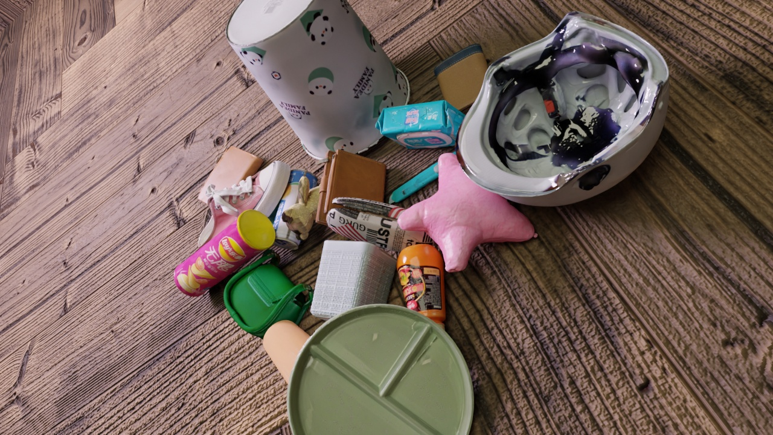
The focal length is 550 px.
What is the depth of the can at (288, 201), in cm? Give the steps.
Edge pixels: (302, 170), (281, 247)
Actual size across the view ≈ 14.0 cm
Size in pixels = √((302 - 281)² + (247 - 170)²) = 80 px
Depth = focal length · actual size / size in pixels = 550 · 14.0 / 80 = 96.2 cm
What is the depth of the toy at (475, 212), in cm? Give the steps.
Edge pixels: (441, 154), (536, 237)
Actual size across the view ≈ 17.2 cm
Size in pixels = √((536 - 441)² + (237 - 154)²) = 126 px
Depth = focal length · actual size / size in pixels = 550 · 17.2 / 126 = 75.1 cm
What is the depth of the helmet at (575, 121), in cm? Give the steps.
Edge pixels: (465, 115), (666, 115)
Actual size across the view ≈ 25.9 cm
Size in pixels = 666 - 465 = 201 px
Depth = focal length · actual size / size in pixels = 550 · 25.9 / 201 = 70.9 cm
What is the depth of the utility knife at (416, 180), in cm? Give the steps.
Edge pixels: (389, 202), (438, 169)
Actual size across the view ≈ 9.4 cm
Size in pixels = √((438 - 389)² + (202 - 169)²) = 59 px
Depth = focal length · actual size / size in pixels = 550 · 9.4 / 59 = 87.6 cm
